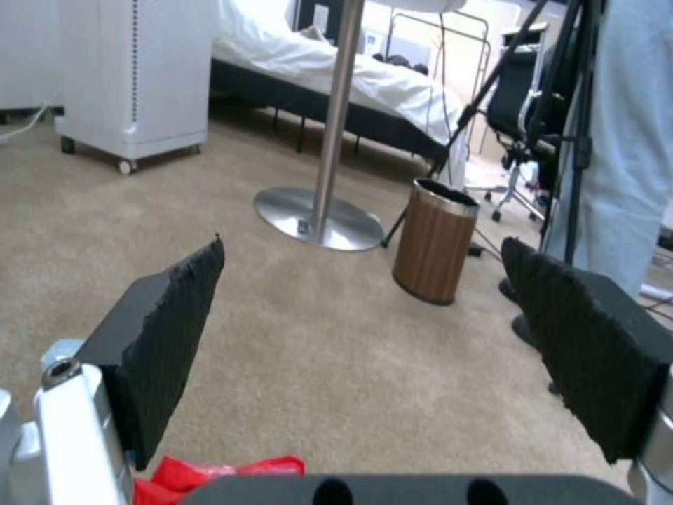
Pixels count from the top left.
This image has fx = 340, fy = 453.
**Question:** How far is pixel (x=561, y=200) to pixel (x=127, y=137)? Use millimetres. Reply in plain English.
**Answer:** About 1490mm, straight-line.

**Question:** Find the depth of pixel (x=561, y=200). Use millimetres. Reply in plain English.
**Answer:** Estimated at 1053mm.

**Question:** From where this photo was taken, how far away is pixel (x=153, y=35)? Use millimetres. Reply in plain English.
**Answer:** Approximately 1238mm.

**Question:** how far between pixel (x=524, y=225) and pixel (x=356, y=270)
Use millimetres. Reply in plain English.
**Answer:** My estimate is 1650mm.

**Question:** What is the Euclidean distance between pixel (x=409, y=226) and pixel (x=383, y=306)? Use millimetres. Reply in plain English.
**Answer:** They're about 214mm apart.

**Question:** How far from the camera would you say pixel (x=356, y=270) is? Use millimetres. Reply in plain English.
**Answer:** Pixel (x=356, y=270) sits about 1127mm away.

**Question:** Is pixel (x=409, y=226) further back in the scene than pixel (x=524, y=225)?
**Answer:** No.

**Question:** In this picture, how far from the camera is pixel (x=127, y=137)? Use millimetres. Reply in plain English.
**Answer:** It's 1241mm away.

